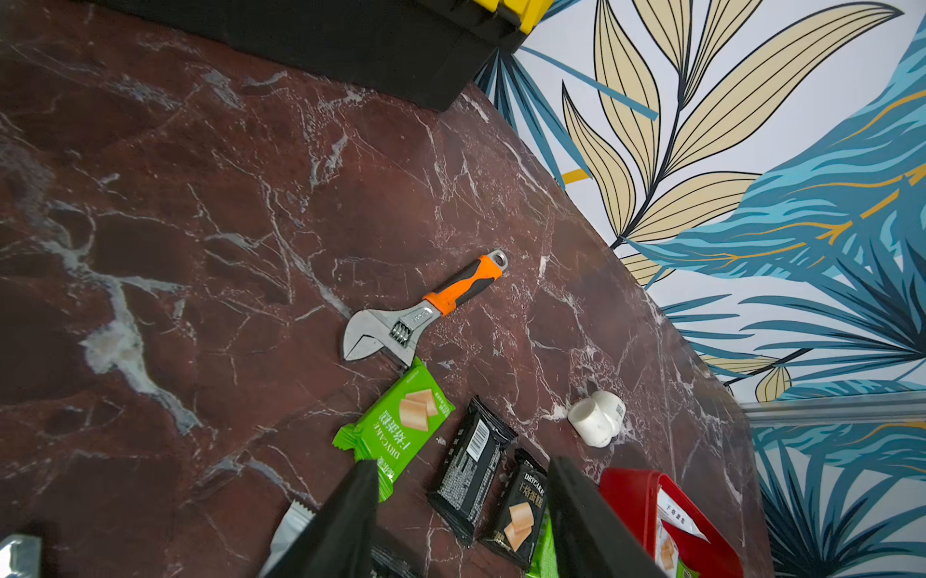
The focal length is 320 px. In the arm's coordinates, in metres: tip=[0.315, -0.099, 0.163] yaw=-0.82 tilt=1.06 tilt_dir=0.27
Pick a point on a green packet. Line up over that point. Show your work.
Green packet: pixel (393, 430)
Spot straight below the gripper: (307, 456)
Offset right in the picture: about 0.050 m
Offset up in the picture: about 0.014 m
Picture right, in the arm's axes = (cos(yaw), sin(yaw)) = (cos(-0.82), sin(-0.82)) = (0.682, -0.731)
Picture up, in the arm's axes = (-sin(yaw), cos(yaw)) = (0.731, 0.682)
Move = offset right * picture right + offset up * picture up = 0.050 * (0.682, -0.731) + 0.014 * (0.731, 0.682) = (0.044, -0.027) m
New position = tip + move = (0.315, -0.099) + (0.044, -0.027) = (0.359, -0.126) m
Length of the move = sqrt(0.044^2 + (-0.027)^2) = 0.052 m
Lined up before the move (within 0.02 m)? 0.052 >= 0.02, so no
